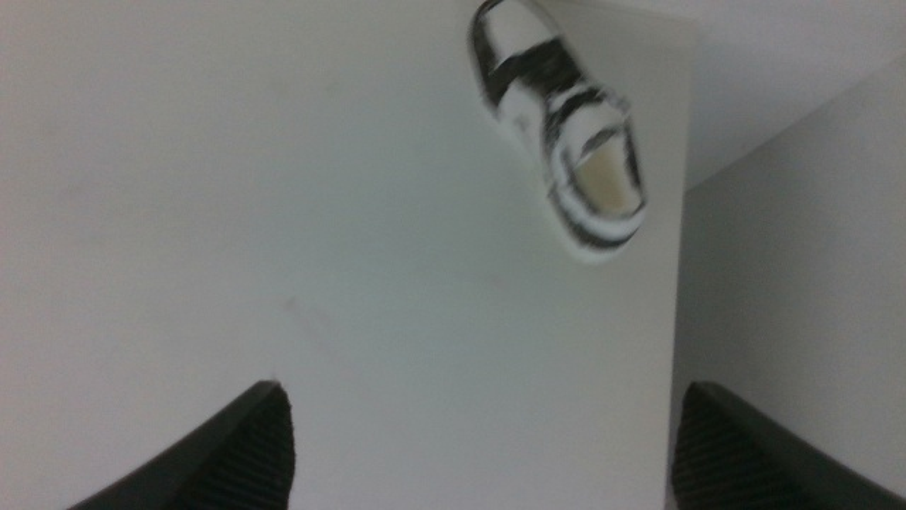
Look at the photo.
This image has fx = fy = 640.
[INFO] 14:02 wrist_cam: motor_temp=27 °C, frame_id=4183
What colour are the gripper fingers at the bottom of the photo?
The gripper fingers are black.
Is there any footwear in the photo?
Yes, there is a shoe in view.
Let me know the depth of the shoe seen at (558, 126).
0.345 metres.
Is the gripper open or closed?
It is open.
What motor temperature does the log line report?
27 °C
